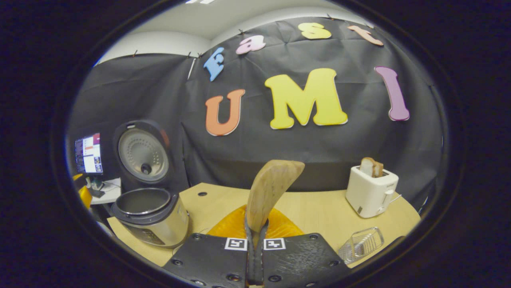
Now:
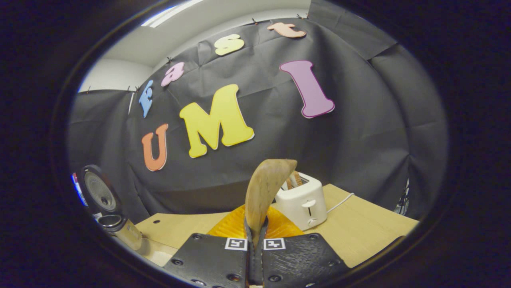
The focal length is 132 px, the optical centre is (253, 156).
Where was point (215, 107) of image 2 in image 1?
[310, 84]
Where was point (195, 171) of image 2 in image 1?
[271, 142]
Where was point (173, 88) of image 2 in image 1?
[254, 57]
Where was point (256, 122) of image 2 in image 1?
[350, 110]
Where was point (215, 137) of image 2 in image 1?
[307, 112]
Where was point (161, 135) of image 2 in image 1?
[235, 100]
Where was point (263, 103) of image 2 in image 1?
[358, 94]
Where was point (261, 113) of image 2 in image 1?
[355, 103]
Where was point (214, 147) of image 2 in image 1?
[304, 123]
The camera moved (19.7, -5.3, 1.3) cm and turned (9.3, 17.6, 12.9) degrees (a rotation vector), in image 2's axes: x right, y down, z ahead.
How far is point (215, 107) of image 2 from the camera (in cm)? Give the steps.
Same point in image 1: (310, 84)
Lens distortion: too large to triangulate
Depth ≈ 56.6 cm
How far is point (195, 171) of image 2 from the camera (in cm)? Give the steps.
Same point in image 1: (271, 142)
Lens distortion: too large to triangulate
Depth ≈ 61.3 cm
